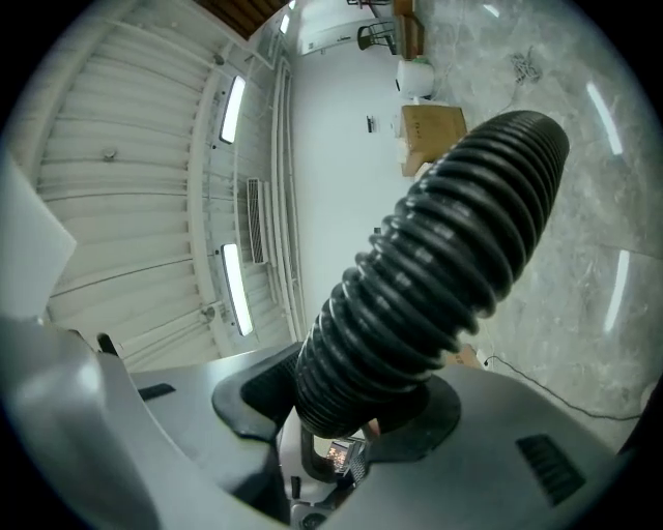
Prompt: How much extra distance from the camera does pixel (319, 176) have compared with pixel (228, 320)?
Response: 0.54 m more distance.

Prompt: How much extra distance from the camera does pixel (313, 193) have compared with pixel (244, 180)?
Response: 0.49 m more distance.

Prompt: what depth is pixel (246, 280) at
Response: Approximately 2.17 m.

Prompt: How far off is pixel (322, 138) from whoever took this picture?
Response: 2.22 m or so.

Prompt: Give me the range from the camera to pixel (374, 147).
Response: 2.01 m or so.

